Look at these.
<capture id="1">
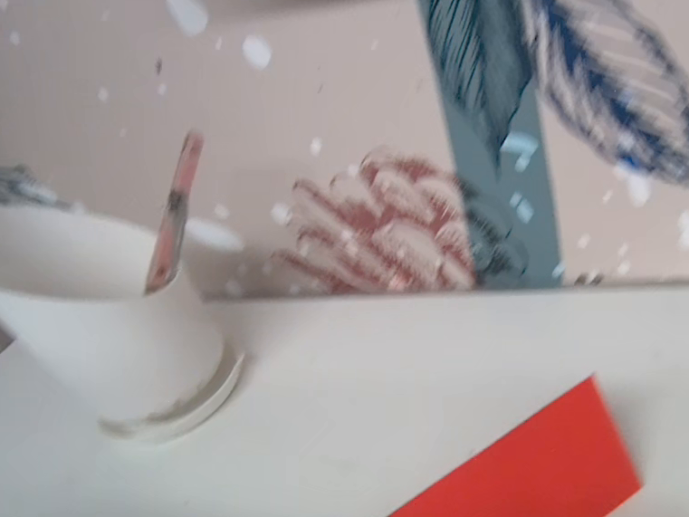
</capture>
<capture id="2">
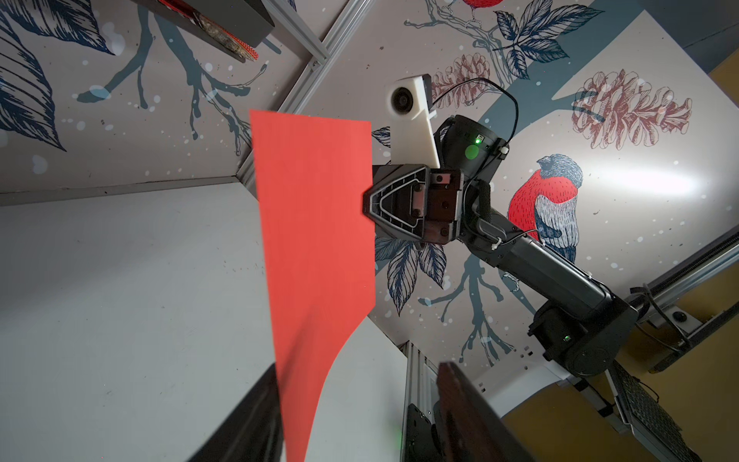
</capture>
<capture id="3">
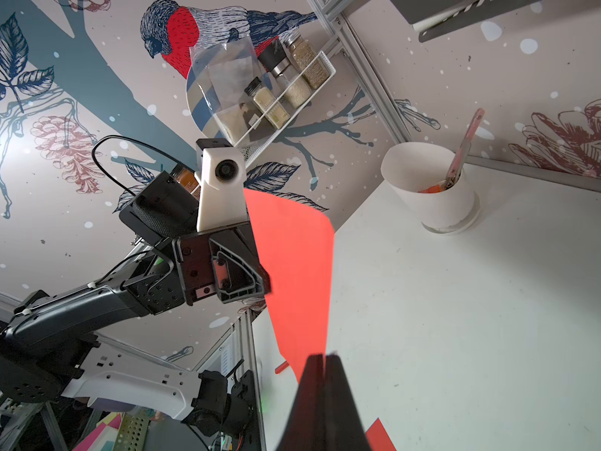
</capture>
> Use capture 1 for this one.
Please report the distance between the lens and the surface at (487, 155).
~53.7 cm
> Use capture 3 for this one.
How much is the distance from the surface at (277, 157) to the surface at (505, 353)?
~64.3 cm
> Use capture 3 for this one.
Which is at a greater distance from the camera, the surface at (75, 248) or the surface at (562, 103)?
the surface at (75, 248)
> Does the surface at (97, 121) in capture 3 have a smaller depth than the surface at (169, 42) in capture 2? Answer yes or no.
no
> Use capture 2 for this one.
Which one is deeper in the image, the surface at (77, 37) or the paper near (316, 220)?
the surface at (77, 37)
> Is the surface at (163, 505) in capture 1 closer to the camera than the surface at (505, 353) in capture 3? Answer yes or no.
no
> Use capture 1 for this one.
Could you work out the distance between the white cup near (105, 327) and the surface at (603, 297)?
~37.1 cm
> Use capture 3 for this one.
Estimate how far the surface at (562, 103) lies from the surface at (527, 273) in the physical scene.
~25.6 cm
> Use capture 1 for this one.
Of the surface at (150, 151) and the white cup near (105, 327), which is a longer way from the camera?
the surface at (150, 151)
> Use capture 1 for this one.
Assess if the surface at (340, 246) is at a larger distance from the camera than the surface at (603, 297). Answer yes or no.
yes
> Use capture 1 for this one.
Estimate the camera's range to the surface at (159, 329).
~49.0 cm
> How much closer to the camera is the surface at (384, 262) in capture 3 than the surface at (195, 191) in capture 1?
12.6 cm
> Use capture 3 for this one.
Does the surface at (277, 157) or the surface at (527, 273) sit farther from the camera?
the surface at (277, 157)
